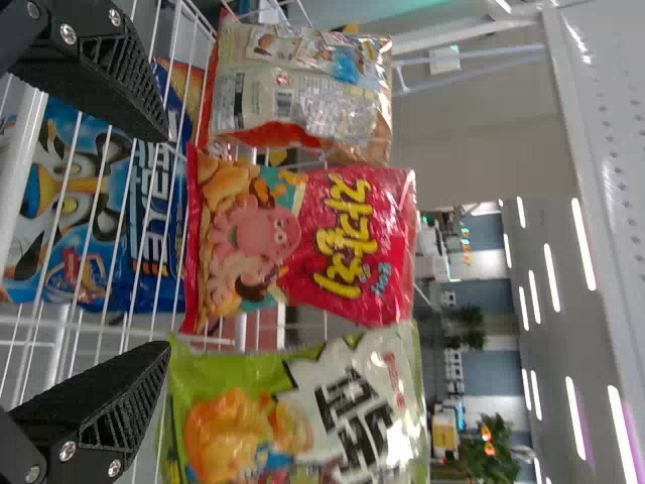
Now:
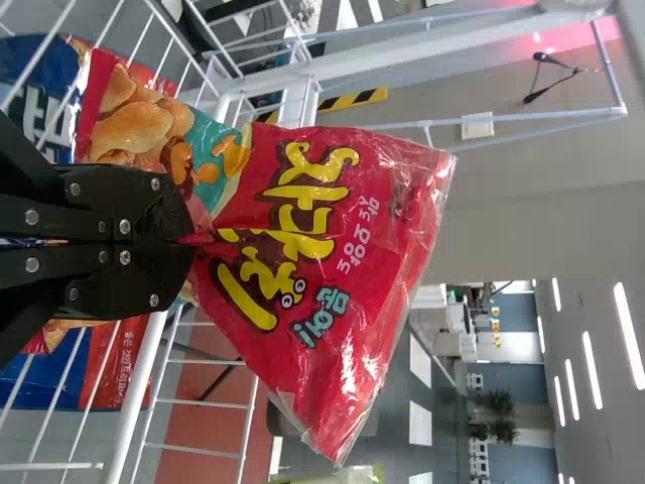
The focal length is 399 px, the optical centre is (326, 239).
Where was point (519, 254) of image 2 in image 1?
[484, 179]
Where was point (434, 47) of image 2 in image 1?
[416, 44]
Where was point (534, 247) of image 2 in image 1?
[497, 172]
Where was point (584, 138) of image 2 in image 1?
[539, 70]
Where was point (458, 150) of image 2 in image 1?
[427, 87]
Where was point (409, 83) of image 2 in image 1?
[377, 18]
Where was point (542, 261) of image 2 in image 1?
[505, 184]
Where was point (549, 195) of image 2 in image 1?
[509, 124]
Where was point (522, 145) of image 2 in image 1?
[485, 79]
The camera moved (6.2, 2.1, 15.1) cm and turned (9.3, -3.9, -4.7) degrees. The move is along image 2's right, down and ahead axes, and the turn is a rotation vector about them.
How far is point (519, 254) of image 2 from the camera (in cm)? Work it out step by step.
Match in image 1: (484, 179)
Lens distortion: small
With the camera's turn undone = (484, 179) rotated by (-9.3, 3.9, 4.7) degrees = (517, 258)
Shift in y = 258 - 254 = 4 px, too small to triangulate
Depth by eye ≈ 172.0 cm
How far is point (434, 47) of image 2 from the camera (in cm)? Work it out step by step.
Match in image 1: (416, 44)
Lens distortion: small
With the camera's turn undone = (416, 44) rotated by (-9.3, 3.9, 4.7) degrees = (451, 125)
Shift in y = 125 - 47 = 78 px
Pixels from centre = 125 - 239 = -114 px
Depth = (focal length · move down - pixels from centre · move ahead) / shift = (399 · 2.1 - (-114) · 15.1) / 78 = (837.9 - (-1721.4)) / 78 = 2559.3 / 78 = 32.8 cm
